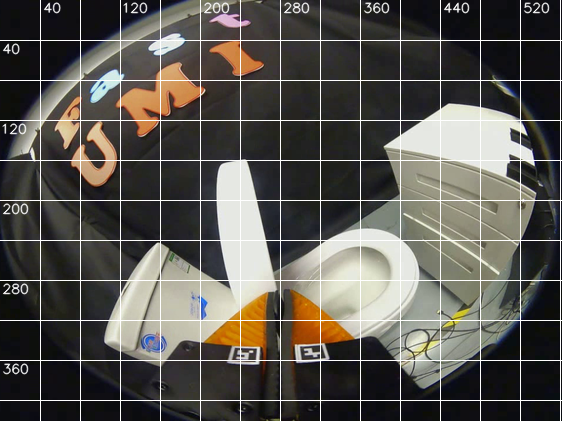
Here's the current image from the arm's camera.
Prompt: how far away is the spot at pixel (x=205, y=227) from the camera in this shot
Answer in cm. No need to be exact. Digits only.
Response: 102

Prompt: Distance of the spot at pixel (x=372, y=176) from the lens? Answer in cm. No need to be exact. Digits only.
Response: 111

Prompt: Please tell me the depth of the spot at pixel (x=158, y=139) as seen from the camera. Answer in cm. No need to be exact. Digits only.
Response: 73

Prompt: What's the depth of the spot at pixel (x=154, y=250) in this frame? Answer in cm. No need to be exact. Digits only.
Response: 39

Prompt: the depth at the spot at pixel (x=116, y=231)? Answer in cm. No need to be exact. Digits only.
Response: 87

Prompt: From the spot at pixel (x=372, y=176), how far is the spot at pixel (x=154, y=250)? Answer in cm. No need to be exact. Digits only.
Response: 120

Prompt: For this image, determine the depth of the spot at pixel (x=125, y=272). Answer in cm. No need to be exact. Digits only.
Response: 80

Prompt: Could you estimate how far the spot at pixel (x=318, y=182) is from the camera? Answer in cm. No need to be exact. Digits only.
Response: 106

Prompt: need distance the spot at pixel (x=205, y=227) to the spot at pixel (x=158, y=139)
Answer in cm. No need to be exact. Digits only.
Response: 61

